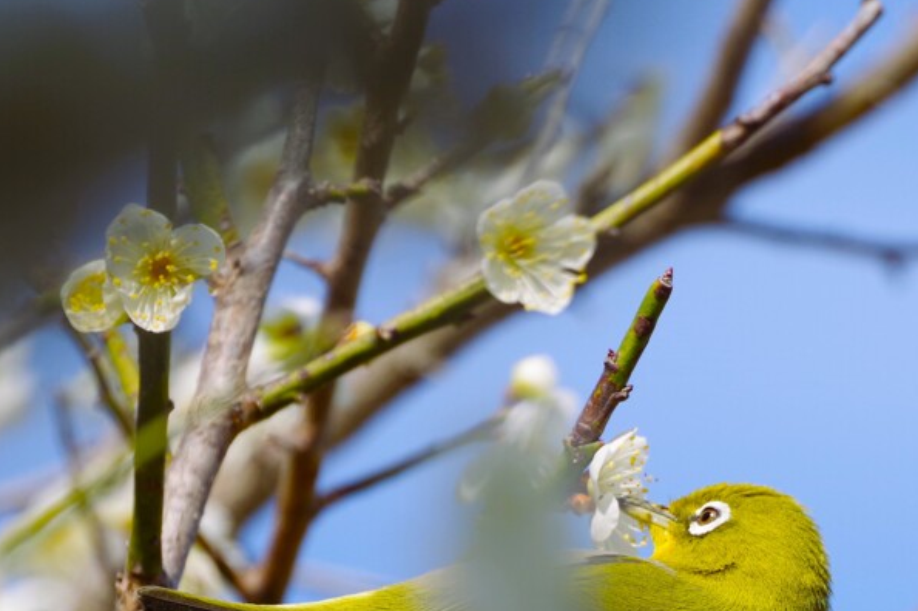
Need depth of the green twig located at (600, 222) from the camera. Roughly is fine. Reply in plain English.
Roughly 385 mm from the viewpoint.
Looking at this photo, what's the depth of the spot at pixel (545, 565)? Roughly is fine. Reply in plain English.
Close to 226 mm.
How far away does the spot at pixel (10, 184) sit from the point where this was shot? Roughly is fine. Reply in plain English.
Depth: 224 mm.
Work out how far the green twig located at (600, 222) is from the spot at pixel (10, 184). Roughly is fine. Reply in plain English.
approx 170 mm
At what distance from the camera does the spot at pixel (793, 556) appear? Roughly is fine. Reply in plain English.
Close to 363 mm.
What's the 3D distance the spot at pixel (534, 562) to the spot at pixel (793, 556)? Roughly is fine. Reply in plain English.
Approximately 142 mm.
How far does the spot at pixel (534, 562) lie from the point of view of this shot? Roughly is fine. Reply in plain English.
Close to 225 mm.
